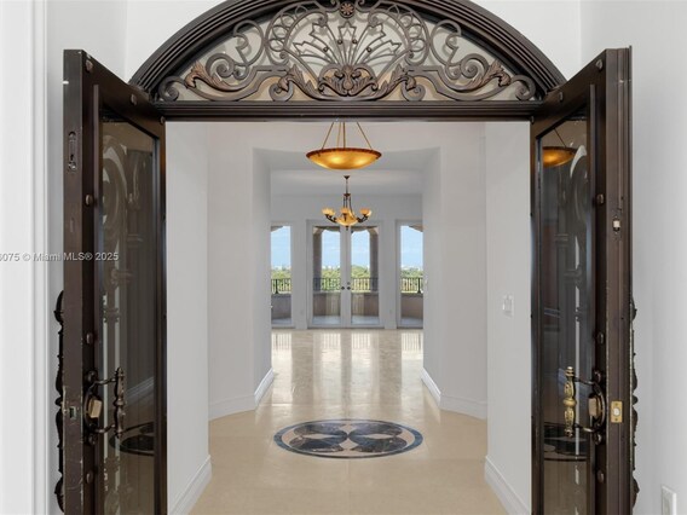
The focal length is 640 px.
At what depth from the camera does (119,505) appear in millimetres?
2306

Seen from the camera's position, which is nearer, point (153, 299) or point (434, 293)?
point (153, 299)

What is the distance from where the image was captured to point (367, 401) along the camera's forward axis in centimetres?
666

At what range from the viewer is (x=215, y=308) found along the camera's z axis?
20.5 ft

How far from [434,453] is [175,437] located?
6.99ft

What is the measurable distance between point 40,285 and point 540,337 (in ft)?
6.24

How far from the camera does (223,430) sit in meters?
5.57

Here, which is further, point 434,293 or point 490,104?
point 434,293

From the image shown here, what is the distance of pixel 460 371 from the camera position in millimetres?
6284

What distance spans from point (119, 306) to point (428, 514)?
232 centimetres

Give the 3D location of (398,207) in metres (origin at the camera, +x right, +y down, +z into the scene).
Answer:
(1.13, -1.03, 13.18)

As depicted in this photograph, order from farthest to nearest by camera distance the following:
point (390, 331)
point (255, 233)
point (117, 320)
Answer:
point (390, 331) → point (255, 233) → point (117, 320)

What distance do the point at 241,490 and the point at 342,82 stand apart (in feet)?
9.05

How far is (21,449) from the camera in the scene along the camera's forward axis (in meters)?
1.92

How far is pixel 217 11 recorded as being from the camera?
2.60 m

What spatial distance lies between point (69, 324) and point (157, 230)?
0.85m

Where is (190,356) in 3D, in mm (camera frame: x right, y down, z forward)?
(-923, 595, 3876)

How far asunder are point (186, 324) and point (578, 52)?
2542 mm

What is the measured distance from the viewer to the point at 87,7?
7.77 feet

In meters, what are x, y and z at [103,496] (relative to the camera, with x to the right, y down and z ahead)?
(-0.75, 0.74, 2.00)

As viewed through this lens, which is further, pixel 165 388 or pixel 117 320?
pixel 165 388

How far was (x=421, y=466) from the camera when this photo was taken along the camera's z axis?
15.0ft

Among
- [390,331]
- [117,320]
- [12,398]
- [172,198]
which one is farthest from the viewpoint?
[390,331]
